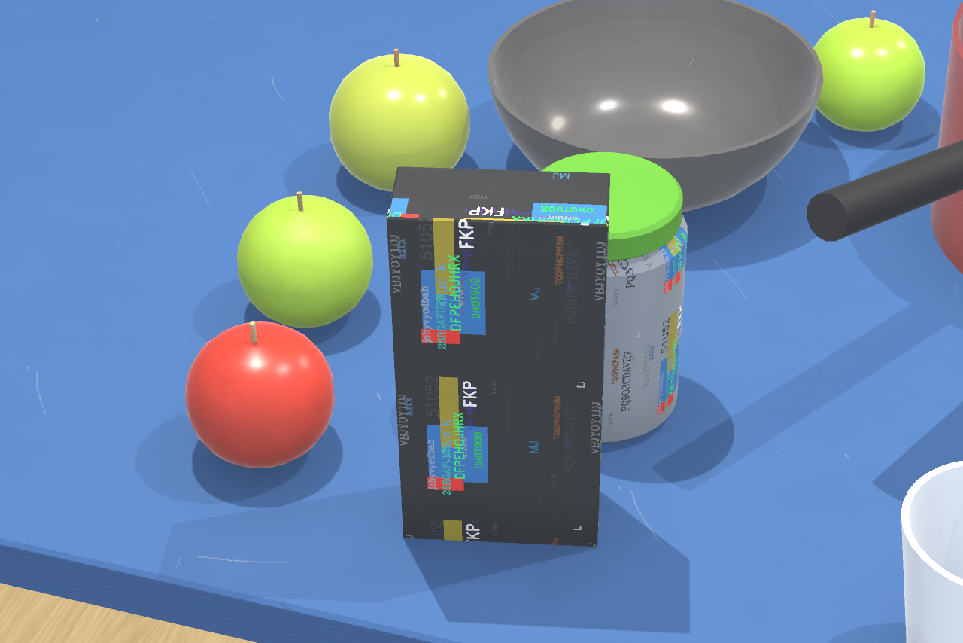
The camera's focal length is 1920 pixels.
Quick one: the box at [499, 351] or point [274, 184], which is farther out from the camera?
a: the box at [499, 351]
b: point [274, 184]
b
depth from camera for the bowl at [658, 88]
a: 1983 mm
b: 5961 mm
c: 3438 mm
d: 1144 mm
d
Estimate the camera's range to point [472, 43].
a: 2229 mm
b: 1226 mm
b
